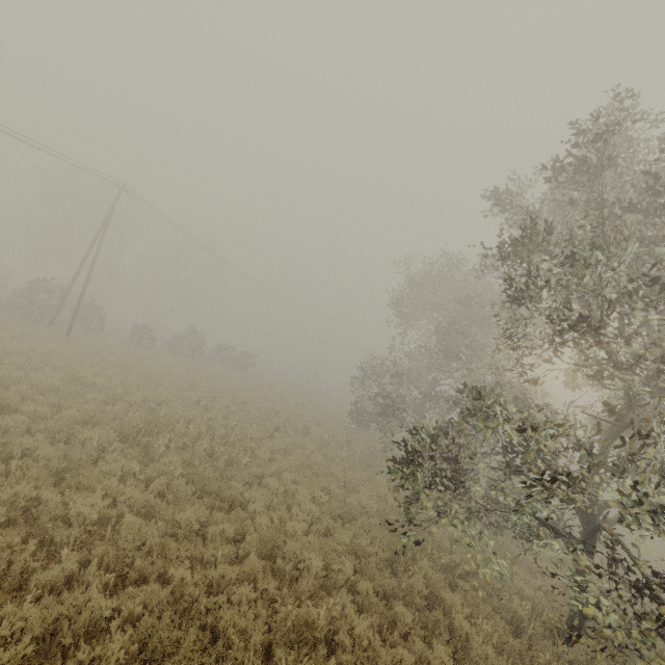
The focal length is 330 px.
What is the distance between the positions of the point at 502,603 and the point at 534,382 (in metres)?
6.05

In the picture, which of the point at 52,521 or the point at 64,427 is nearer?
the point at 52,521

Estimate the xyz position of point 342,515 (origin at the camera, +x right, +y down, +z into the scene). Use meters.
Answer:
(0.32, 6.02, 10.91)

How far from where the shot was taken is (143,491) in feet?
28.0

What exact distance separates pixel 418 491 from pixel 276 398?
66.7ft

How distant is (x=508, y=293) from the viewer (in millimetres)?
6898

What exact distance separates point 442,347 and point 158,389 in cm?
1577

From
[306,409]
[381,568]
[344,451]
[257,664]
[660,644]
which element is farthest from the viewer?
[306,409]

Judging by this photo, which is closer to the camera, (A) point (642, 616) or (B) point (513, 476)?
(A) point (642, 616)

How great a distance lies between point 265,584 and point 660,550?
28.3 meters

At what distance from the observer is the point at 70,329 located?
75.3ft

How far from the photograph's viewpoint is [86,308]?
28.9 m

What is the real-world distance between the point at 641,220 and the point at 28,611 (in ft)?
41.8

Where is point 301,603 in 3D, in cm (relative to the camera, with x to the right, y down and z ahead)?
(-55, 489, 601)

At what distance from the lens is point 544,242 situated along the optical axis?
652 centimetres

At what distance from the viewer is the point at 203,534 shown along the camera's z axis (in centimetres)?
783

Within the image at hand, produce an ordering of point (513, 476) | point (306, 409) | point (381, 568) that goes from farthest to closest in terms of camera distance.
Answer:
point (306, 409) → point (381, 568) → point (513, 476)

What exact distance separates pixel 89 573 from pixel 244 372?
1336 inches

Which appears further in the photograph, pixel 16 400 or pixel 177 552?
pixel 16 400
